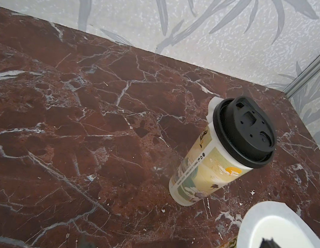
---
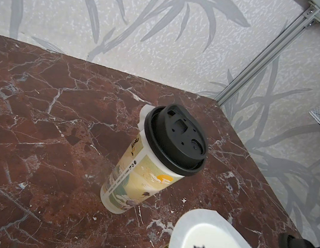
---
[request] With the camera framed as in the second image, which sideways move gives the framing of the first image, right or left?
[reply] left
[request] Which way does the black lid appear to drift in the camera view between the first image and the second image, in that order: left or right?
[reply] left
